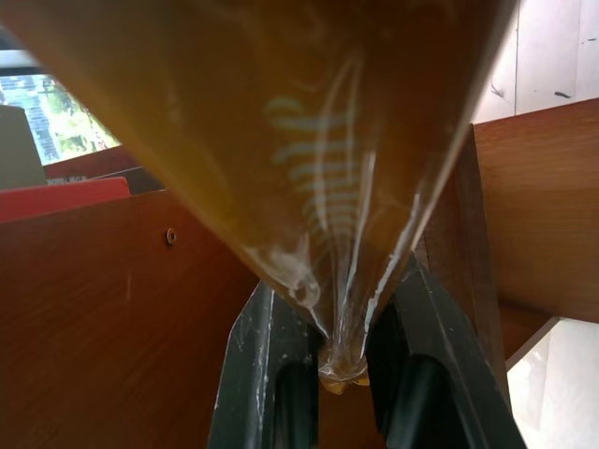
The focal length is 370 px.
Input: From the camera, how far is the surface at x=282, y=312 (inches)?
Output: 2.7 inches
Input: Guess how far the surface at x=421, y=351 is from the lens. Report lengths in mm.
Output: 60 millimeters
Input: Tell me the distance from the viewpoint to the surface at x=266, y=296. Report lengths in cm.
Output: 7.2 centimeters
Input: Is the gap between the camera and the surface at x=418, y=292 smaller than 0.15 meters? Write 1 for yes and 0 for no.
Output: 1
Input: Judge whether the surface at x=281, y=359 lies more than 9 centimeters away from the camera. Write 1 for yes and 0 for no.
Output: 0
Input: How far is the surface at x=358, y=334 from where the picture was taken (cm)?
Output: 6.8 centimeters
